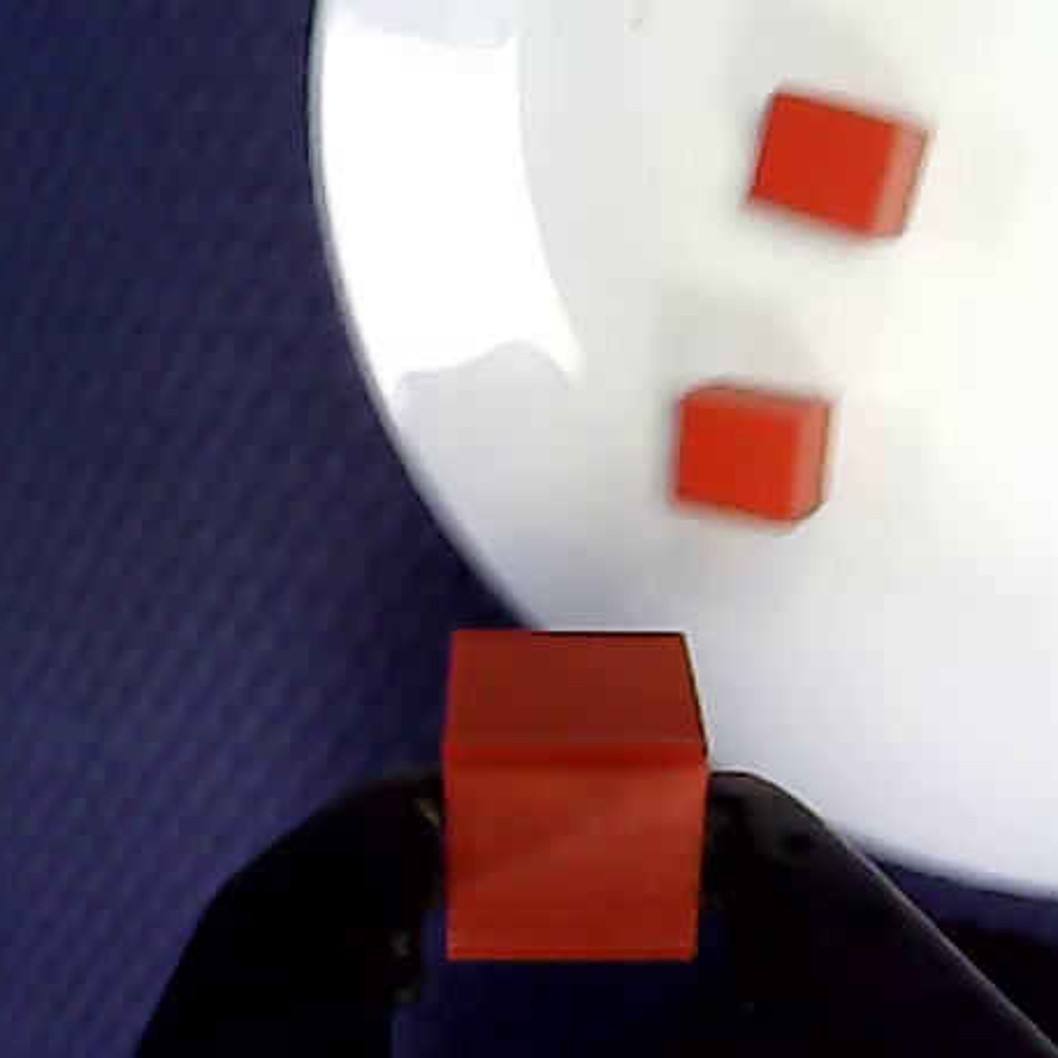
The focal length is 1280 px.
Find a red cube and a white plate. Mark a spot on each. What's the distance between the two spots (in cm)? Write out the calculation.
Red cube: at (750, 446), depth ≈ 21.7 cm
White plate: at (945, 660), depth ≈ 22.4 cm
Gap in the image plane ≈ 5.4 cm
Depth gap = 22.4 - 21.7 = 0.7 cm
Distance = √(gap in the image plane² + depth gap²) = √(5.4² + 0.7²) = 5.4 cm
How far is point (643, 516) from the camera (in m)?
0.242
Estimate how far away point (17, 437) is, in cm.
29.3
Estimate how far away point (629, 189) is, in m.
0.242
